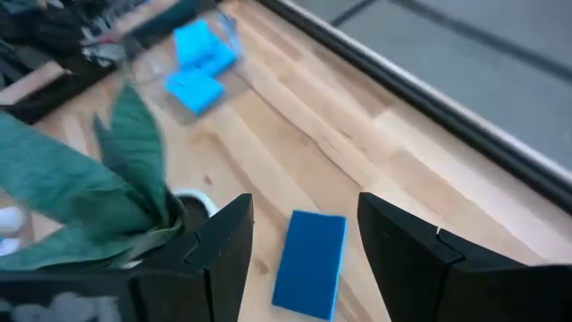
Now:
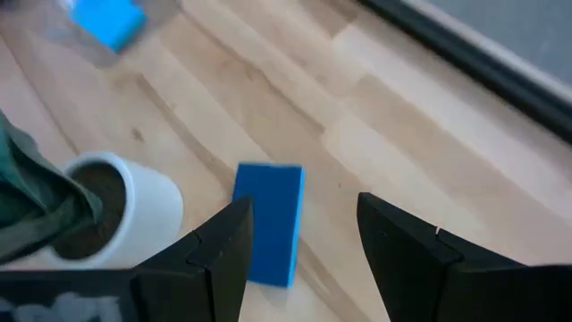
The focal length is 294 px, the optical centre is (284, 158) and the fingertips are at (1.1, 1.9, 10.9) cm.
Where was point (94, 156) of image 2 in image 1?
[175, 193]
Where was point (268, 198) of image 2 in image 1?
[316, 241]
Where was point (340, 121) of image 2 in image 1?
[378, 184]
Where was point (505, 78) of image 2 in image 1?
[516, 160]
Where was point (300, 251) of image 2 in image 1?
[343, 292]
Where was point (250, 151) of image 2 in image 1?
[303, 203]
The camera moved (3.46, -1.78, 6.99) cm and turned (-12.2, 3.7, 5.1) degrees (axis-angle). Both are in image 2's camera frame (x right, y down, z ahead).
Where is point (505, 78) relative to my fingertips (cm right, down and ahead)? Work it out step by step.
Match in image 1: (516, 160)
Lens distortion: small
With the camera's turn undone = (516, 160) rotated by (12.2, -3.7, -5.1) degrees = (489, 78)
Parallax in x = 489 − 505 = -16 px
Pixels from centre = 489 − 284 = 205 px
Depth = (focal length × move right − pixels from centre × move ahead) ÷ parallax = (294 × 3.46 − 205 × 6.99) ÷ (-16) = (1017.24 − 1432.95) ÷ (-16) = -415.71 ÷ (-16) = 26.0 cm
Right of the camera ≈ 19.9 cm
Down from the camera ≈ -7.2 cm
From the fingertips = (right, down, depth) − fingertips = (19.9, -7.2, 26.0) − (1.1, 1.9, 10.9) = (18.8, -9.1, 15.1) cm
Is that point where the fingertips would close? no
